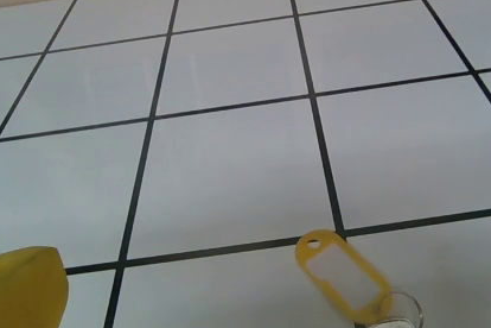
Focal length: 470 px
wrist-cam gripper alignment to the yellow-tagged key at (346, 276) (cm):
2 right and 8 down
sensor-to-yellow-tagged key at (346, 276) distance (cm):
19
